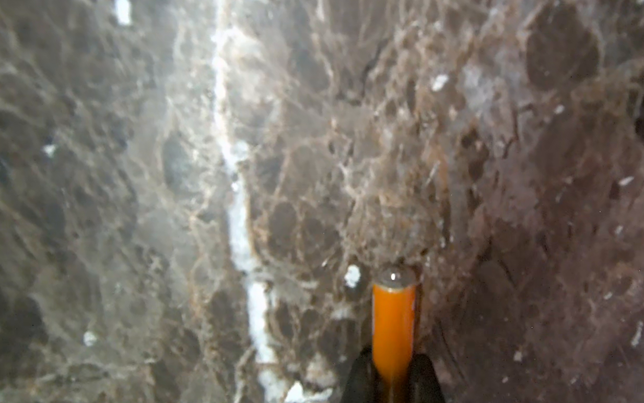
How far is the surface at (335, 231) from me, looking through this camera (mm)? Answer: 87 mm
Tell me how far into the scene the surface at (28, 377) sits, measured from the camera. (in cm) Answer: 11.3 cm
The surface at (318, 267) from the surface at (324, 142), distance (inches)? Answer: 1.2 in
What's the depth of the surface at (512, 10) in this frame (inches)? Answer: 2.5 in
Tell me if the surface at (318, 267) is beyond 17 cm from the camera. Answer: No
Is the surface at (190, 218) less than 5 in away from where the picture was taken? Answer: Yes
